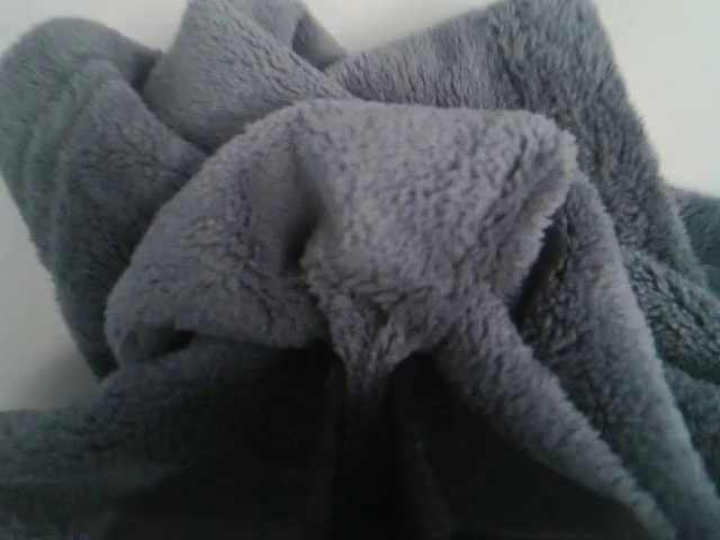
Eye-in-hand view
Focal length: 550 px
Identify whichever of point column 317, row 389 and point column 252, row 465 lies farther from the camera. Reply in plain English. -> Point column 317, row 389 is deeper.
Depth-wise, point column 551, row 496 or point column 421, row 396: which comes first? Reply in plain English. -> Point column 551, row 496 is the nearer one.
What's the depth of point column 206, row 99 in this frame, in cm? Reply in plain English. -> Depth: 13.5 centimetres.
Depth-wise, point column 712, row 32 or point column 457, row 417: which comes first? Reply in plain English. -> It looks like point column 457, row 417 is nearer.
